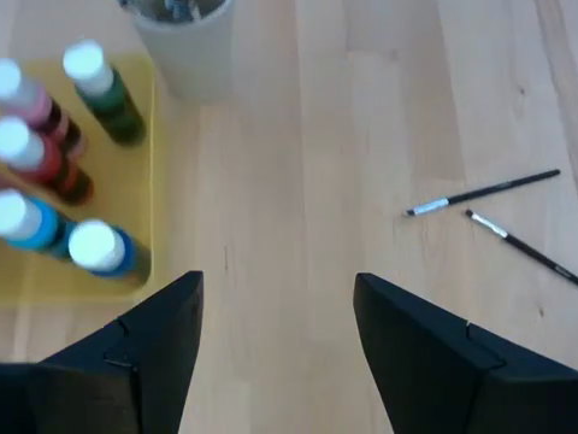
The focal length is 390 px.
Taking the top-left corner as the origin, which would have the minimum y pixel coordinate, the white cap seen at (87, 68) or the blue paint bottle seen at (19, 218)?
[A] the blue paint bottle
[B] the white cap
[B] the white cap
Of the two sideways gaps around the white cap seen at (87, 68), is the gap to the left border the smaller one?
[A] yes
[B] no
[A] yes
If the gripper moved right, as seen from its wrist camera, would that carry it toward the blue paint bottle seen at (19, 218)?
[A] yes
[B] no
[B] no
To move the white cap seen at (87, 68) toward the middle of the image, do I slide it right or left?
[A] right
[B] left
[A] right
